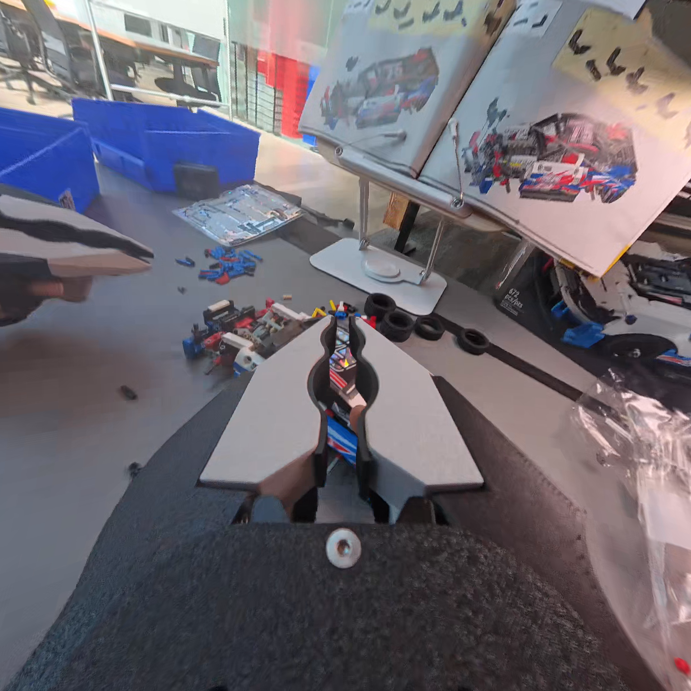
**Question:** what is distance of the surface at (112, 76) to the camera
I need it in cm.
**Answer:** Its depth is about 251.4 centimeters.

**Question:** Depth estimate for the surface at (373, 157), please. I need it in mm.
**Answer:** 395 millimeters, roughly.

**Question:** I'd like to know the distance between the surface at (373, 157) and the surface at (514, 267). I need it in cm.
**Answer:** That's roughly 29.5 centimeters.

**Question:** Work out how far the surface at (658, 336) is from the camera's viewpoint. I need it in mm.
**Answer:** Somewhere near 364 millimeters.

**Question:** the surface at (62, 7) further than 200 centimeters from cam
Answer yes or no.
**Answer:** yes

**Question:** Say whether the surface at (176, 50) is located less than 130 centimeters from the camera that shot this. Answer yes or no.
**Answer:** no

